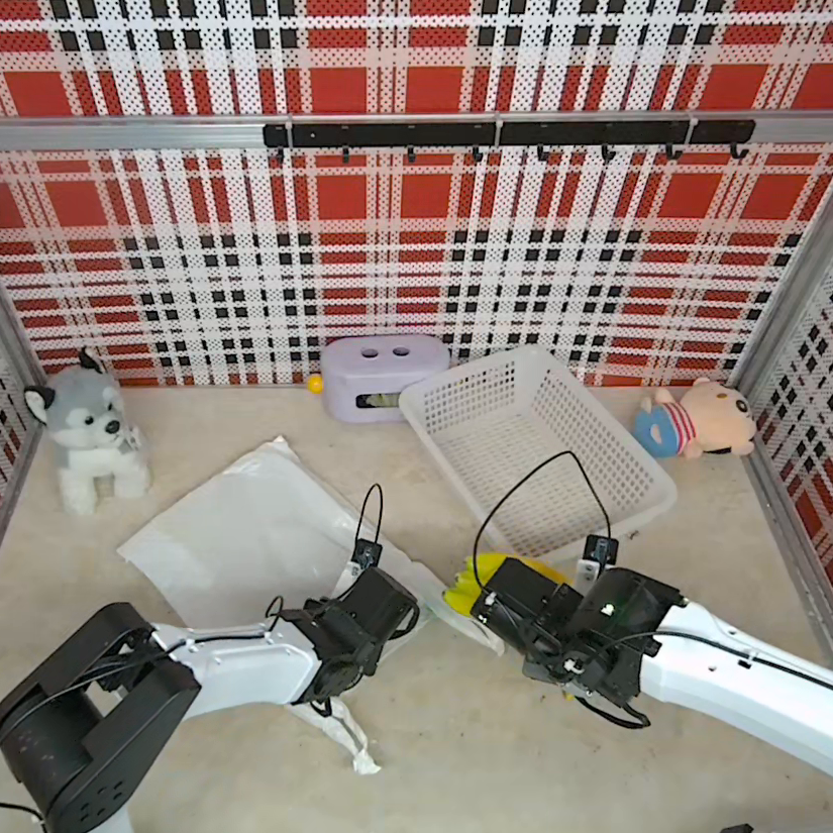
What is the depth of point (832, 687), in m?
0.466
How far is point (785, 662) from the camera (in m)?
0.486
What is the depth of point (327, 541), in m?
1.017
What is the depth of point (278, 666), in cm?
60.2
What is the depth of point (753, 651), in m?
0.496
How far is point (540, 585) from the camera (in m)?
0.618
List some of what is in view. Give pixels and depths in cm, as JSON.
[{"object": "pink pig plush toy", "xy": [706, 418], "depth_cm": 110.5}]
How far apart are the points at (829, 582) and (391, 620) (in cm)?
71.8
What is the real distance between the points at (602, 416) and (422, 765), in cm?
54.6
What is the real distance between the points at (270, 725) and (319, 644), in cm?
26.8
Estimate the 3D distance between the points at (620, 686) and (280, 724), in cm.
47.3
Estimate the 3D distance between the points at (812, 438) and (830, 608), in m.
0.248
